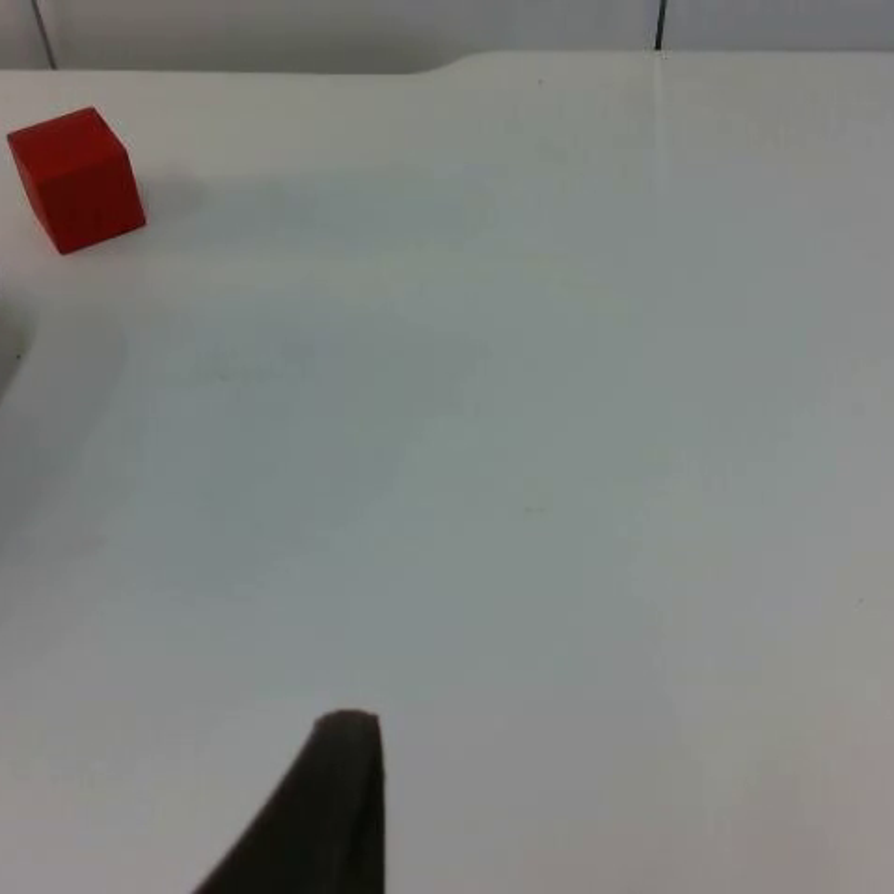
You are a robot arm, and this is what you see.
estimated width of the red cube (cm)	5
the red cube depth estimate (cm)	58
